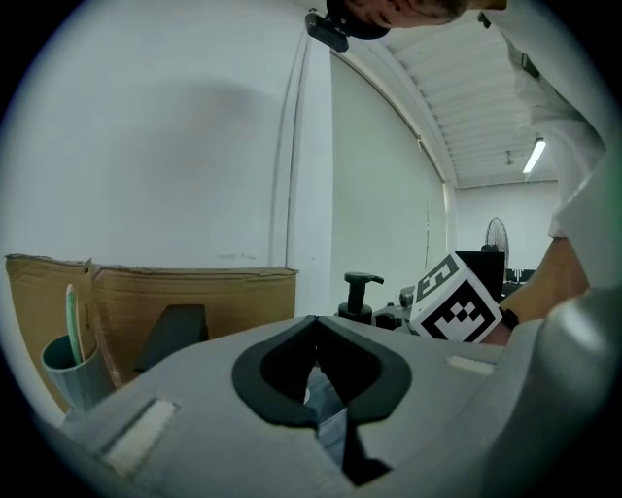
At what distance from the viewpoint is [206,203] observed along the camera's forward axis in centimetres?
20.0

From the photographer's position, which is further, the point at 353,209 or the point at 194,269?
the point at 353,209

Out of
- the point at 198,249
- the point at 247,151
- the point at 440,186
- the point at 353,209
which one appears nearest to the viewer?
the point at 198,249

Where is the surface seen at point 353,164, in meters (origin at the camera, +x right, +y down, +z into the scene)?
(0.212, -0.430, 0.689)

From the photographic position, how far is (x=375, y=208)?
79.7cm

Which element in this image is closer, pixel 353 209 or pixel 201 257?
pixel 201 257

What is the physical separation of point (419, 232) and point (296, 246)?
1472 millimetres

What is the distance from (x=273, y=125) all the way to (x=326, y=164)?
0.472 ft

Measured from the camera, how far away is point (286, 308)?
23.7 centimetres

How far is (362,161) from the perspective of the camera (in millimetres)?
732

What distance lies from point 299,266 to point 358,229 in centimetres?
52.4

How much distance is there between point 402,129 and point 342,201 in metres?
1.41

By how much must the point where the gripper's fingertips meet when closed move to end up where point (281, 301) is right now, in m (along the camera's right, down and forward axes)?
(-0.059, 0.035, 0.122)

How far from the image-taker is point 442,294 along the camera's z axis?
0.09 meters

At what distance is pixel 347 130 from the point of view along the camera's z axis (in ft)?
2.20

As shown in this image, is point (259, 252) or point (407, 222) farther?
point (407, 222)

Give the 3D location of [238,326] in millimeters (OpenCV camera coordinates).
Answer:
(-111, 119, 193)

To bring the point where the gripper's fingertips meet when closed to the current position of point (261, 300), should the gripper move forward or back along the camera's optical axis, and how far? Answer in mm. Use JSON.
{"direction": "forward", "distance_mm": 104}

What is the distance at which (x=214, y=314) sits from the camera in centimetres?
17.4

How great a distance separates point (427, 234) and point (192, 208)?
76.62 inches

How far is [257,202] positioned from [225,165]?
86 millimetres

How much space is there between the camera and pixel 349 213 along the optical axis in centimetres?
67.3

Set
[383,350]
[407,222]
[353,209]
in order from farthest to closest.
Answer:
[407,222], [353,209], [383,350]

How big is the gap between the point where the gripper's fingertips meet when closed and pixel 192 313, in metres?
0.13

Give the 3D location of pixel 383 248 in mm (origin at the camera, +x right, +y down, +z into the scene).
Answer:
(437, 6, 853)

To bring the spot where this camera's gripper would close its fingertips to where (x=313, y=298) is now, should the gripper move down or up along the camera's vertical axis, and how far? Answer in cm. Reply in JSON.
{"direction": "down", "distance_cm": 4.8}

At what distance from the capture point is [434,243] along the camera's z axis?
5.506ft
